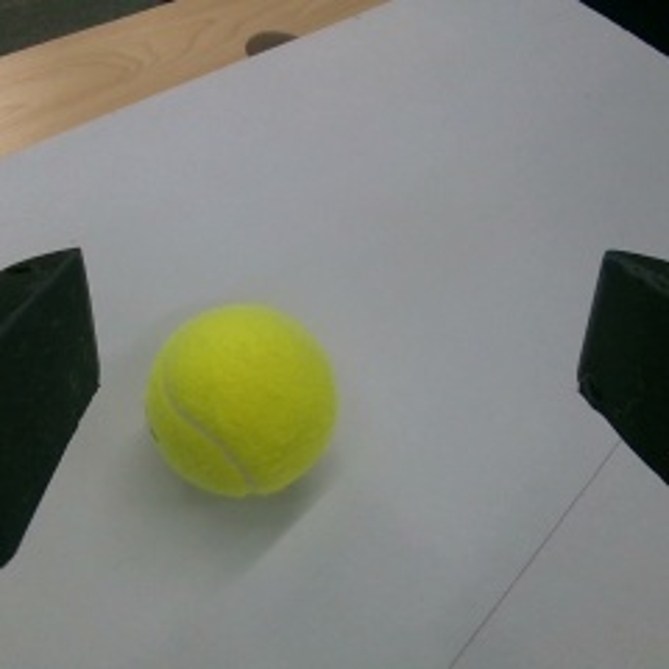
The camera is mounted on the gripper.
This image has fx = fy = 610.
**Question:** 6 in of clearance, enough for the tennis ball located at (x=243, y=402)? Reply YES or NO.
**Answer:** YES

